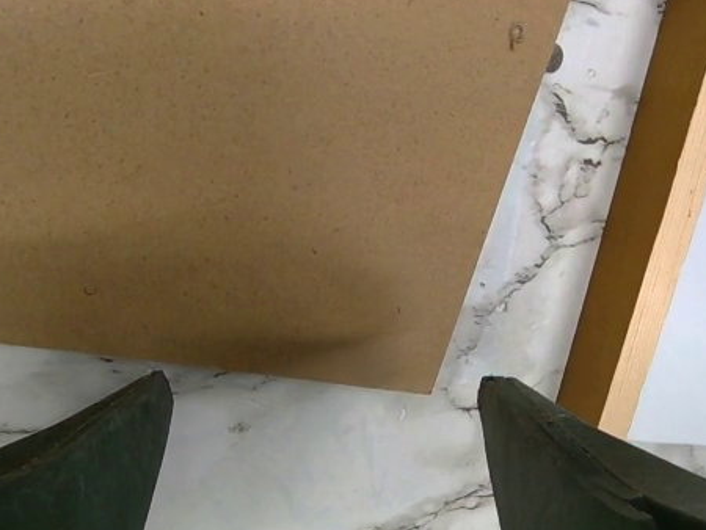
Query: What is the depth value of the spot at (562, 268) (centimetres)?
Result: Depth: 19.6 centimetres.
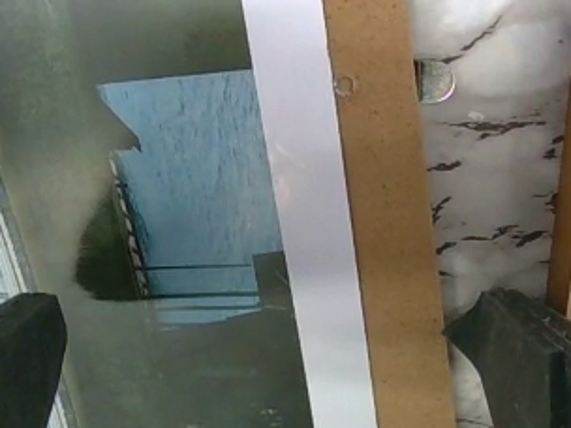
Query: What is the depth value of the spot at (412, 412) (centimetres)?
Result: Depth: 16.2 centimetres.
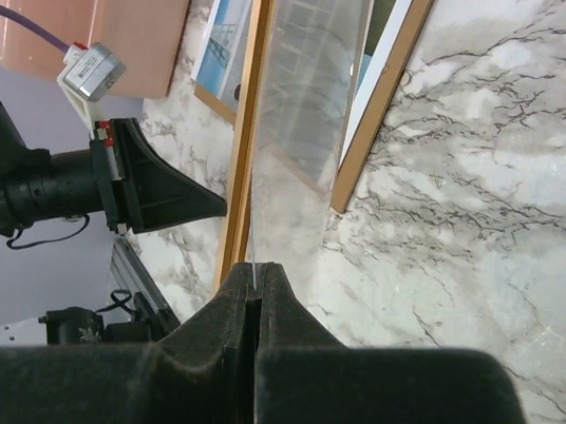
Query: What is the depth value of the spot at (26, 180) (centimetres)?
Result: Depth: 33.6 centimetres.
